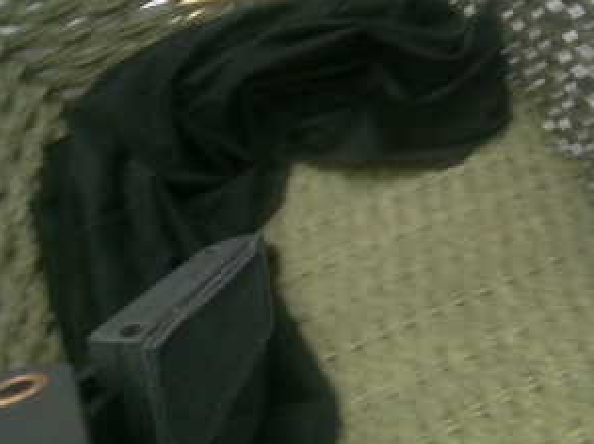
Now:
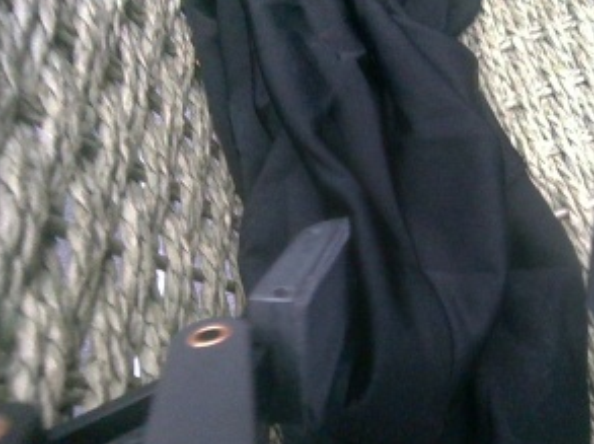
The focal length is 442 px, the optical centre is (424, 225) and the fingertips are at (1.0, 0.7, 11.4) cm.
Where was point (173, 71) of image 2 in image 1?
[15, 273]
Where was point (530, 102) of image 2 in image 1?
[315, 270]
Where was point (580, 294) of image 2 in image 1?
[331, 421]
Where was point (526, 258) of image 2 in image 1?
[300, 393]
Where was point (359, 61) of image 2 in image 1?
[172, 262]
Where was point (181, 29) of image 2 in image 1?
[26, 232]
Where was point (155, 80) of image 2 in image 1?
out of view
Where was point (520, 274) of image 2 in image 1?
[294, 406]
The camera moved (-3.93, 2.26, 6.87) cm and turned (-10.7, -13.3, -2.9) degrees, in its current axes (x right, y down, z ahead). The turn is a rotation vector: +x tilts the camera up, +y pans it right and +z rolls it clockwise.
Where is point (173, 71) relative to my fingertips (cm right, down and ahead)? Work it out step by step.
Same point in image 1: (15, 273)
Lens distortion: small
Corrected for the turn = (15, 273) rotated by (10.7, 13.3, 2.9) degrees = (174, 174)
Disparity in y = 174 − 71 = 103 px
Pixels from centre = 174 − 225 = -51 px
Depth = (focal length × move down − pixels from centre × move ahead) ÷ disparity = (442 × 2.26 − (-51) × 6.87) ÷ 103 = (998.92 − (-350.37)) ÷ 103 = 1349.29 ÷ 103 = 13.1 cm
Right of the camera = (x − centre x) × depth ÷ focal length = (173 − 424) × 13.1 ÷ 442 = -7.4 cm
Down from the camera = (y − centre y) × depth ÷ focal length = (71 − 225) × 13.1 ÷ 442 = -4.6 cm
Offset = (right, down, depth) − fingertips = (-7.4, -4.6, 13.1) − (1.0, 0.7, 11.4) = (-8.4, -5.3, 1.7) cm
If I closed now, would that point be between the fingertips? no
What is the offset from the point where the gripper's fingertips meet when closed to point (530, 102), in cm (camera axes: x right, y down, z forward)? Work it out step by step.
Same point in image 1: (315, 270)
Lens distortion: small
Corrected for the turn = (315, 270) rotated by (10.7, 13.3, 2.9) degrees = (420, 184)
Disparity in x = 420 − 530 = -110 px
Pixels from centre = 420 − 424 = -4 px
Depth = (focal length × move right − pixels from centre × move ahead) ÷ disparity = (442 × (-3.93) − (-4) × 6.87) ÷ (-110) = (-1737.06 − (-27.48)) ÷ (-110) = -1709.58 ÷ (-110) = 15.5 cm
Right of the camera = (x − centre x) × depth ÷ focal length = (530 − 424) × 15.5 ÷ 442 = 3.7 cm
Down from the camera = (y − centre y) × depth ÷ focal length = (102 − 225) × 15.5 ÷ 442 = -4.3 cm
Offset = (right, down, depth) − fingertips = (3.7, -4.3, 15.5) − (1.0, 0.7, 11.4) = (2.7, -5.0, 4.1) cm
If I closed now, would that point be between the fingertips? no
